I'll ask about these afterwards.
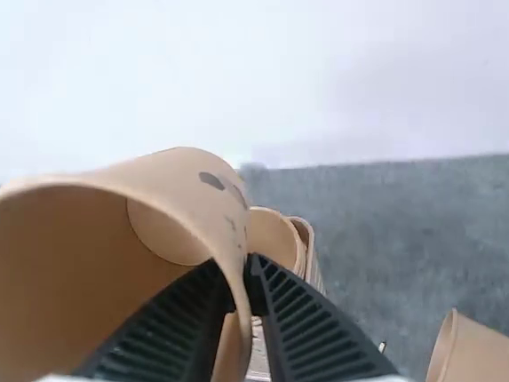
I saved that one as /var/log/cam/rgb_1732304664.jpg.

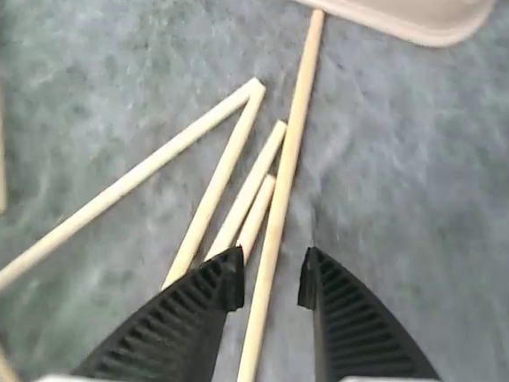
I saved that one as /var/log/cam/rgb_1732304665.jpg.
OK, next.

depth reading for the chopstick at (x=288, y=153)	15.0 cm
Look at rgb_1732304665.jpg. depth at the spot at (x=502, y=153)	14.3 cm
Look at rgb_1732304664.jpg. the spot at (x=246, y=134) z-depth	47.1 cm
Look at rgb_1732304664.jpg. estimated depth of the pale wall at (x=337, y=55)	36.9 cm
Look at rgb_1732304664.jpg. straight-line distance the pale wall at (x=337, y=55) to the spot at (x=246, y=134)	14.6 cm
